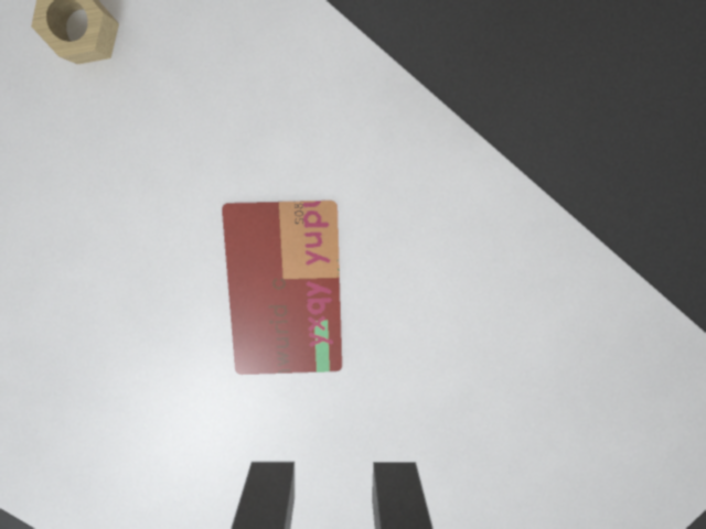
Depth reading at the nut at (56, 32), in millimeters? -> The distance between the lens and the nut at (56, 32) is 184 millimeters.
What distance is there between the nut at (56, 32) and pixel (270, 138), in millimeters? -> As the crow flies, the nut at (56, 32) to pixel (270, 138) is 95 millimeters.
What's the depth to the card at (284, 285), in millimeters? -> The camera is separated from the card at (284, 285) by 216 millimeters.
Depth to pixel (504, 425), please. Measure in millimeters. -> The distance between the lens and pixel (504, 425) is 236 millimeters.
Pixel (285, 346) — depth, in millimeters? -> From the viewpoint of this photo, pixel (285, 346) is 223 millimeters away.
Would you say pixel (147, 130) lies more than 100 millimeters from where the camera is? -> Yes
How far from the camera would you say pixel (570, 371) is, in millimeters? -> The distance from the camera to pixel (570, 371) is 230 millimeters.
